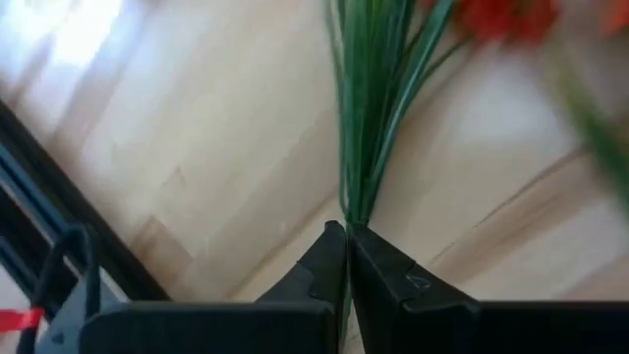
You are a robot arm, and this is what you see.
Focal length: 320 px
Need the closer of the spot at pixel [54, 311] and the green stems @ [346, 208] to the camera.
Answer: The green stems @ [346, 208] is closest.
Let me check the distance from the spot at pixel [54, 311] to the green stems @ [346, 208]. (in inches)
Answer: ~8.0 in
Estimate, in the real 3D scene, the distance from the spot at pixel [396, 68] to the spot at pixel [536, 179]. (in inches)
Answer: They're about 3.0 in apart.
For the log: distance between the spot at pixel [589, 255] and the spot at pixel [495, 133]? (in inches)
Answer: Roughly 2.5 in.
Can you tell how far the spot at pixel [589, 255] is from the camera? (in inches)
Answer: Approximately 5.2 in.
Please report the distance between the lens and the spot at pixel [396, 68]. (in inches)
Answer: Roughly 5.4 in.
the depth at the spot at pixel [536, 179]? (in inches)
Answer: Roughly 5.3 in.
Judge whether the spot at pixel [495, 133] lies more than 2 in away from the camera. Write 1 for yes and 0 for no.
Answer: 1
